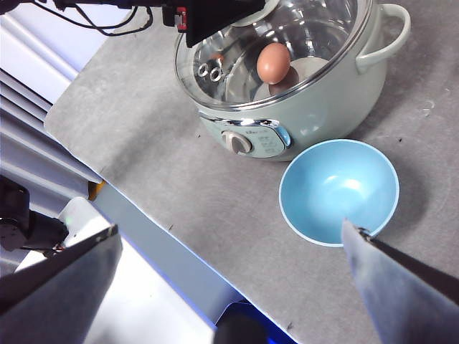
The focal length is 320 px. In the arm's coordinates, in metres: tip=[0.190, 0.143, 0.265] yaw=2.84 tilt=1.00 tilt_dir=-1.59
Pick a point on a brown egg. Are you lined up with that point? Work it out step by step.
Brown egg: at (273, 64)
Spot straight below the gripper: (332, 322)
Gap right in the picture ≈ -0.015 m
Gap up in the picture ≈ 0.293 m
Picture right, in the arm's axes = (cos(yaw), sin(yaw)) = (cos(2.84), sin(2.84)) = (-0.955, 0.297)
Picture up, in the arm's axes = (-sin(yaw), cos(yaw)) = (-0.297, -0.955)
Move = gap right × picture right + gap up × picture up = -0.015 × (-0.955, 0.297) + 0.293 × (-0.297, -0.955) = (-0.073, -0.284) m
Target = tip + move = (0.190, 0.143) + (-0.073, -0.284) = (0.117, -0.141) m
Distance to move = √((-0.073)² + (-0.284)²) = 0.293 m
Lined up (within 0.02 m)? 0.293 ≥ 0.02, so no
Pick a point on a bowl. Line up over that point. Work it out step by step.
Bowl: at (340, 179)
Spot straight below the gripper: (332, 322)
Gap right in the picture ≈ 0.036 m
Gap up in the picture ≈ 0.150 m
Picture right, in the arm's axes = (cos(yaw), sin(yaw)) = (cos(2.84), sin(2.84)) = (-0.955, 0.297)
Picture up, in the arm's axes = (-sin(yaw), cos(yaw)) = (-0.297, -0.955)
Move = gap right × picture right + gap up × picture up = 0.036 × (-0.955, 0.297) + 0.150 × (-0.297, -0.955) = (-0.079, -0.133) m
Target = tip + move = (0.190, 0.143) + (-0.079, -0.133) = (0.111, 0.010) m
Distance to move = √((-0.079)² + (-0.133)²) = 0.155 m
Already lined up (within 0.02 m)? 0.155 ≥ 0.02, so no
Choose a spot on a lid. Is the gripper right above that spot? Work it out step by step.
Lid: at (216, 71)
Spot straight below the gripper: (332, 322)
Gap right in the picture ≈ -0.090 m
Gap up in the picture ≈ 0.299 m
Picture right, in the arm's axes = (cos(yaw), sin(yaw)) = (cos(2.84), sin(2.84)) = (-0.955, 0.297)
Picture up, in the arm's axes = (-sin(yaw), cos(yaw)) = (-0.297, -0.955)
Move = gap right × picture right + gap up × picture up = -0.090 × (-0.955, 0.297) + 0.299 × (-0.297, -0.955) = (-0.003, -0.312) m
Target = tip + move = (0.190, 0.143) + (-0.003, -0.312) = (0.187, -0.169) m
Distance to move = √((-0.003)² + (-0.312)²) = 0.312 m
Lined up (within 0.02 m)? 0.312 ≥ 0.02, so no
